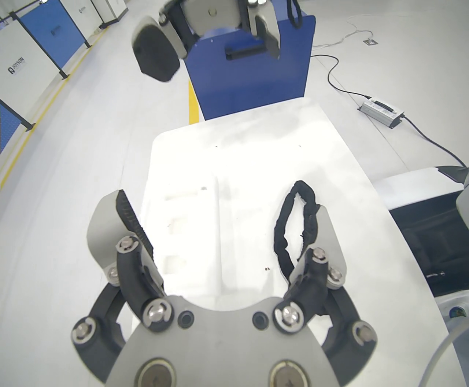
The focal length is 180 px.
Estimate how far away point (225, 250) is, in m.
0.404
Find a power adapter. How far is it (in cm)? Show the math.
Position in the image: (388, 114)
Edges: (364, 102), (401, 121)
Size in the image = √((401 - 364)² + (121 - 102)²) = 42 px
True size ≈ 28.6 cm
Depth = focal length · true size / size in the image = 180 · 28.6 / 42 = 122.6 cm
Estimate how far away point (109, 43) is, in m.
3.479
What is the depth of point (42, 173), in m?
1.749
